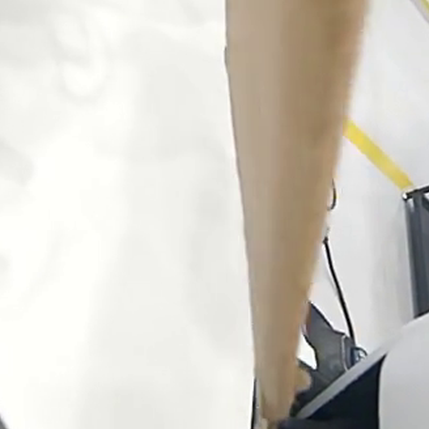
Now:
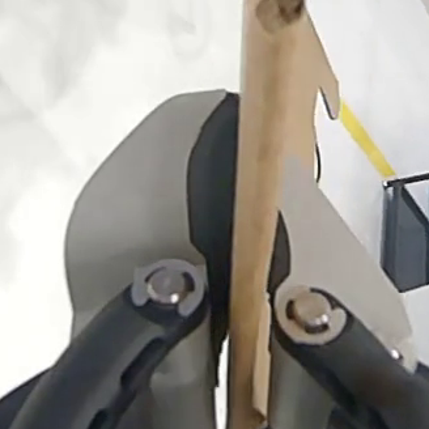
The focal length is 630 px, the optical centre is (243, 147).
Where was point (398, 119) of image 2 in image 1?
[408, 128]
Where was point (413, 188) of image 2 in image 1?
out of view
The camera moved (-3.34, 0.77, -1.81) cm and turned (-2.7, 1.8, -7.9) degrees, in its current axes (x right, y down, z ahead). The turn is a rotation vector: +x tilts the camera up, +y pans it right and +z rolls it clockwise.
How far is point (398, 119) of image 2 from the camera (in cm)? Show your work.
In image 1: (408, 128)
Lens distortion: small
Without the rotation = (408, 128) rotated by (2.7, -1.8, 7.9) degrees = (390, 120)
Parallax in x = 390 − 398 = -8 px, too small to triangulate
Depth by eye ≈ 269.9 cm
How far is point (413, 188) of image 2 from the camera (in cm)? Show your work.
In image 1: out of view, so can't triangulate
Depth by eye ≈ 255.8 cm
